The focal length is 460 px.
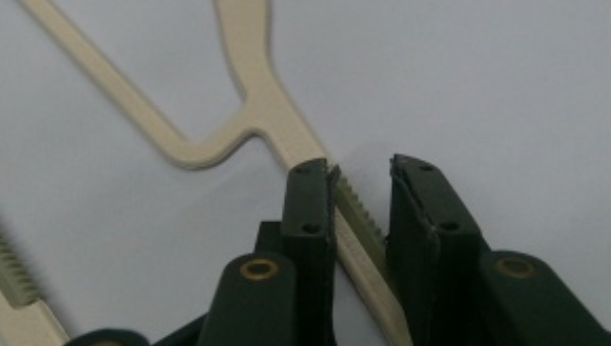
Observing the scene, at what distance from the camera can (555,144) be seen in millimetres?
118

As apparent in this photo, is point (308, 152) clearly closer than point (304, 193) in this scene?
No

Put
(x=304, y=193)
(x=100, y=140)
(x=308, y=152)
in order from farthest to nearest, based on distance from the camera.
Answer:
(x=100, y=140) > (x=308, y=152) > (x=304, y=193)

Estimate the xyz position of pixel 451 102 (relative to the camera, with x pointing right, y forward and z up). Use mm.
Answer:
(40, 123, 19)

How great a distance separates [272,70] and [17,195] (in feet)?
0.242

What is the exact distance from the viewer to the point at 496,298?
6.4 centimetres

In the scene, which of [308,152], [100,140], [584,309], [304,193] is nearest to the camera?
[584,309]

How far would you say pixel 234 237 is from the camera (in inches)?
4.06

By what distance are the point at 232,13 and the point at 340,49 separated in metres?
0.035

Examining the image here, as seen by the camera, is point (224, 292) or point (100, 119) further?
point (100, 119)

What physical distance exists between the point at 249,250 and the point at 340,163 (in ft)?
0.093

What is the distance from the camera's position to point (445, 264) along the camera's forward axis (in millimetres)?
73

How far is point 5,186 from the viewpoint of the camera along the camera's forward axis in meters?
0.117

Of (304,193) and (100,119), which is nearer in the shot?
(304,193)

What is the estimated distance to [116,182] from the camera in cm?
12.8

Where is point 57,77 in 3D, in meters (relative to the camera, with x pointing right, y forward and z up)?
(-0.073, 0.136, 0.028)

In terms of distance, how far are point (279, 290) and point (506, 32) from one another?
10.4 cm

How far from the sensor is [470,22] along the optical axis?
131 millimetres

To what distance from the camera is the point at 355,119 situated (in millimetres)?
125

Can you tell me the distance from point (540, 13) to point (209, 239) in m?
0.112

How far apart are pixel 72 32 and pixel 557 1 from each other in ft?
0.473

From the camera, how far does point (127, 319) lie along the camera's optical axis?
0.327 ft

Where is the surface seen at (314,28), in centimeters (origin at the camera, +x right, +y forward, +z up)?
(0.3, 13.4, 4.2)
